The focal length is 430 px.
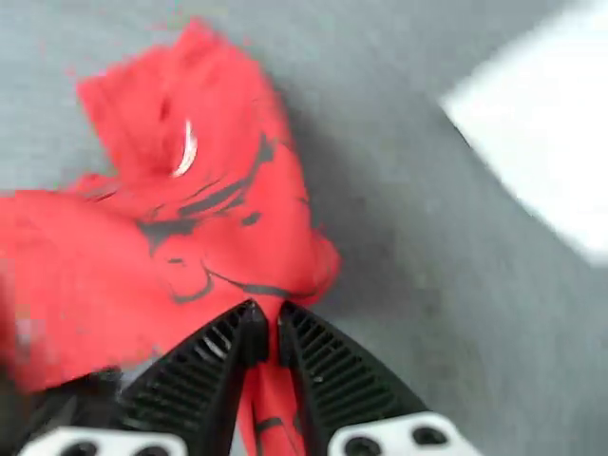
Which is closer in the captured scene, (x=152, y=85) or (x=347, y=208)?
(x=152, y=85)

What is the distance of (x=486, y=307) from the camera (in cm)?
29.2

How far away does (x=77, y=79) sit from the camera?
12.24 inches

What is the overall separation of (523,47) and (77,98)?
1.042ft

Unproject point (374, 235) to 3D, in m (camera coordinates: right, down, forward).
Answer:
(0.055, 0.008, 0.297)

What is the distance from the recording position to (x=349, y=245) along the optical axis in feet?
0.975

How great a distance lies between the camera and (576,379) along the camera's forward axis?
288 millimetres

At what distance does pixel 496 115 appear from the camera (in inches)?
11.69

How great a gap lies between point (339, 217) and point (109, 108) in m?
0.161

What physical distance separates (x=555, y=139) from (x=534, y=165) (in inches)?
0.91

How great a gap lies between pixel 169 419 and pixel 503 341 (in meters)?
0.269

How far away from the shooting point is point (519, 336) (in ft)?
0.952

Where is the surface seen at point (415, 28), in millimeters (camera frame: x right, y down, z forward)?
(86, -138, 307)

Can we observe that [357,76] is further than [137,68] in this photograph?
Yes

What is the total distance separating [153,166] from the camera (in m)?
0.257

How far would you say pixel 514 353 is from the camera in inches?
11.40

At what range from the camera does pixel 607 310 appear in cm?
29.0

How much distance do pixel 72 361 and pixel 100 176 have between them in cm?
12.3

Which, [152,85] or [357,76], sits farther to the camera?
[357,76]

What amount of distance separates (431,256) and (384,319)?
5.4cm

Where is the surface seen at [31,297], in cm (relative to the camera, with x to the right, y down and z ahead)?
(-14.5, 4.1, 24.0)
